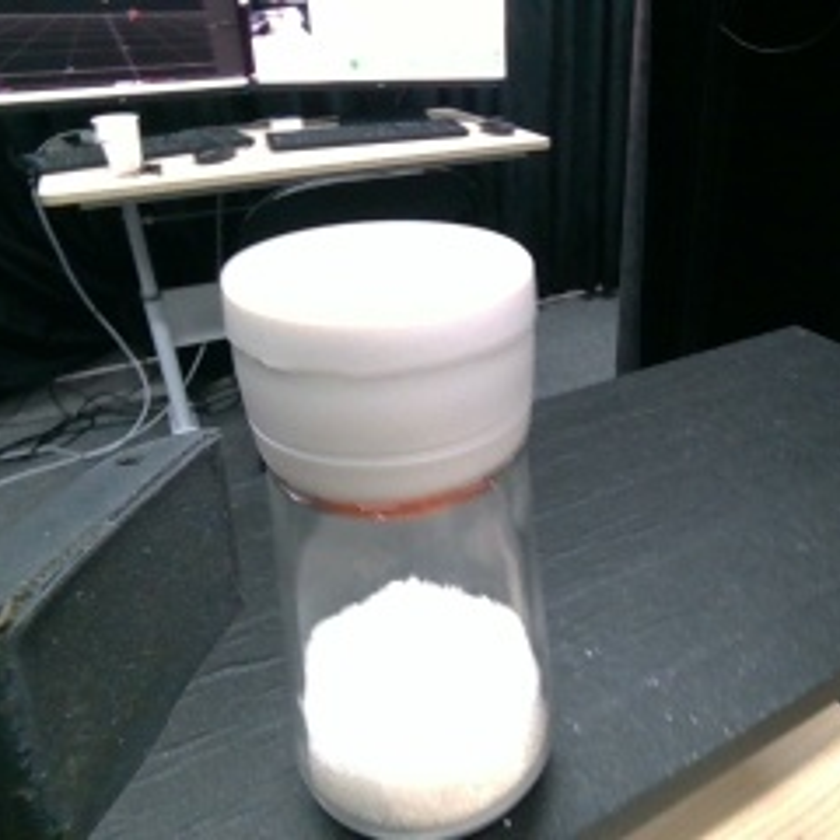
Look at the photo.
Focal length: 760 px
### the white cap at column 379, row 306, width
A rough figure will do.
51 mm

### Find the distance between the monitor at column 26, row 50 and the camera. A rough figure will do.
1471 mm

### I want to know how far the monitor at column 26, row 50 is from the white cap at column 379, row 306. A rough figure will do.
1806 mm

### Estimate the camera's range to the white cap at column 379, row 306. A rough figure will do.
120 mm

